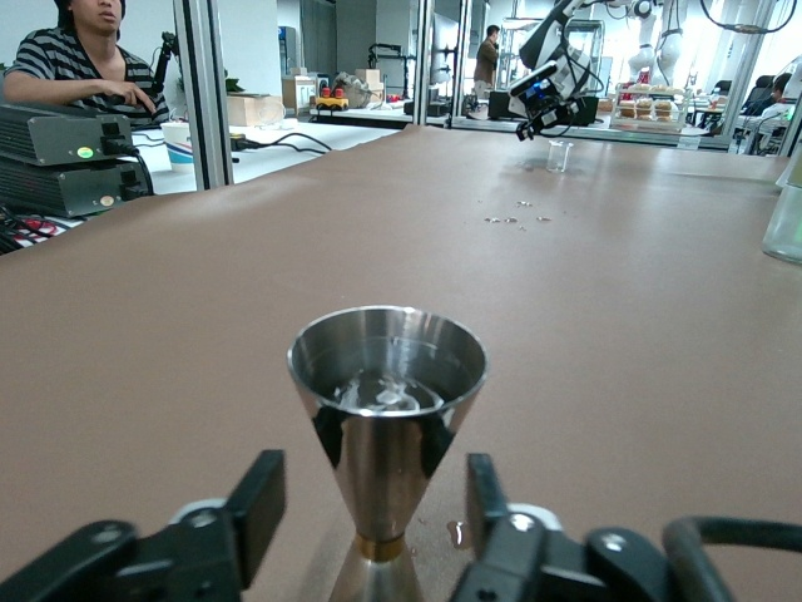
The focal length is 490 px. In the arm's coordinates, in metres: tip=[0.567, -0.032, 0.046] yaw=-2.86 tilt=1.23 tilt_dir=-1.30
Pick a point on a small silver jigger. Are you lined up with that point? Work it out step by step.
Small silver jigger: pixel (389, 376)
Where the gripper would land, going straight down: (374, 490)
Error right in the image ≈ 0.005 m
Error up in the image ≈ -0.006 m, after correcting for the viewing angle (in raw pixels, the point is above the landing spot)
Image right, in the arm's axes = (cos(yaw), sin(yaw)) = (cos(-2.86), sin(-2.86)) = (-0.961, -0.278)
Image up, in the arm's axes = (-sin(yaw), cos(yaw)) = (0.278, -0.961)
Move = error right · image right + error up · image up = 0.005 · (-0.961, -0.278) + (-0.006) · (0.278, -0.961) = (-0.006, 0.004) m
Target = tip + move = (0.567, -0.032) + (-0.006, 0.004) = (0.561, -0.028) m
Length of the move = √((-0.006)² + 0.004²) = 0.007 m
Lined up (within 0.02 m)? 0.007 < 0.02, so yes
